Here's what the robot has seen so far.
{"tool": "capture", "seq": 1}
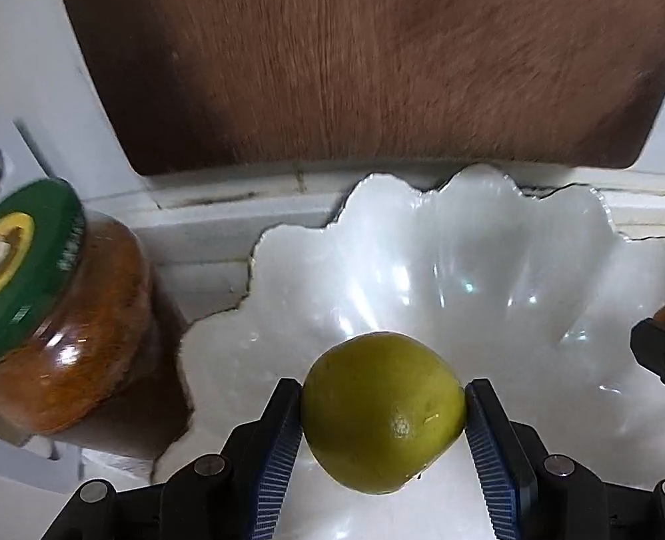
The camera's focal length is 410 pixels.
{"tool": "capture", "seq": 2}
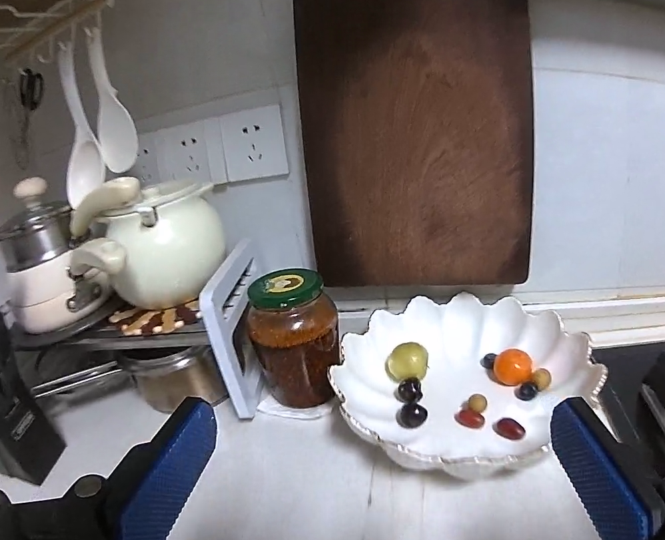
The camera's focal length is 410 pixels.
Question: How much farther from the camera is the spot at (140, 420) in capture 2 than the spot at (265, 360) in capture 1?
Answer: 10.9 inches.

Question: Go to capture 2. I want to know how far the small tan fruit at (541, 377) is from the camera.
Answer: 15.5 inches.

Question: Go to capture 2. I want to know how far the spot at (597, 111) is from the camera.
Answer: 15.6 inches.

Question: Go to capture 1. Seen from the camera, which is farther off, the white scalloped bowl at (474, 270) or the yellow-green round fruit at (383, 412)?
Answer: The white scalloped bowl.

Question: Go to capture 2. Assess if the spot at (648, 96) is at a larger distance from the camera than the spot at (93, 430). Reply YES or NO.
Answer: NO.

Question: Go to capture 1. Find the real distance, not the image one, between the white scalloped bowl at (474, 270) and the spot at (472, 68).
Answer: 4.8 inches.

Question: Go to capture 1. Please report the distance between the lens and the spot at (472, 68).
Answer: 5.6 inches.

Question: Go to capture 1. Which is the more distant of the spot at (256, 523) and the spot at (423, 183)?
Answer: The spot at (423, 183).

